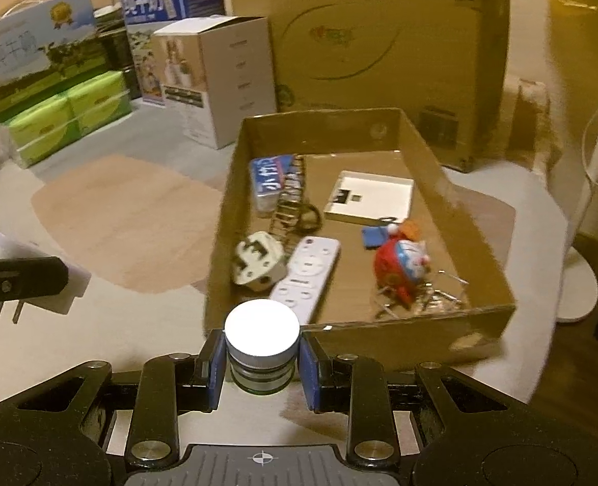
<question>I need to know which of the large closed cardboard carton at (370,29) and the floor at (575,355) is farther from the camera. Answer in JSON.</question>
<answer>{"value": "floor"}</answer>
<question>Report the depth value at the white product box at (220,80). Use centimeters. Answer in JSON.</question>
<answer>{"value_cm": 49}</answer>
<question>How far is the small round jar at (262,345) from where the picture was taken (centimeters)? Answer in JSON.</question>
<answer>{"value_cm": 13}</answer>
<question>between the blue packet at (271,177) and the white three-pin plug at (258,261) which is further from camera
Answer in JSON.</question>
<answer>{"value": "blue packet"}</answer>
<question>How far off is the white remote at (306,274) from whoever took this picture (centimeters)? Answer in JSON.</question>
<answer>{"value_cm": 33}</answer>
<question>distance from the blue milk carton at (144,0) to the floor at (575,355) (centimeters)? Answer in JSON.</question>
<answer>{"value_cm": 125}</answer>
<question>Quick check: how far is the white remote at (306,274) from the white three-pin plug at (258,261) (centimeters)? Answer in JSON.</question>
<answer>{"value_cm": 4}</answer>
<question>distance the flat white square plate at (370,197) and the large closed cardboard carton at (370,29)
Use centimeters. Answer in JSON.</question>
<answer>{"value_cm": 22}</answer>
